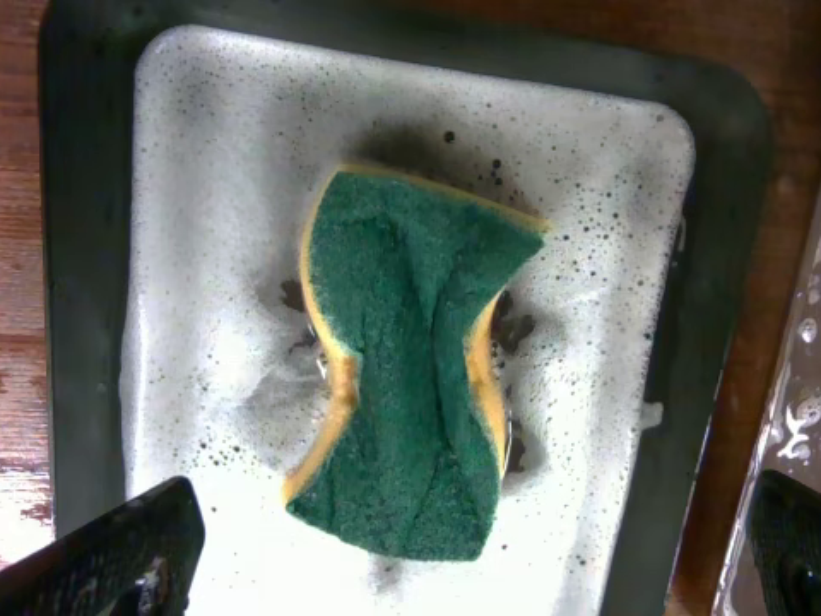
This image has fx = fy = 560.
To grasp the green sponge at 414,368, the jaws have to slide left.
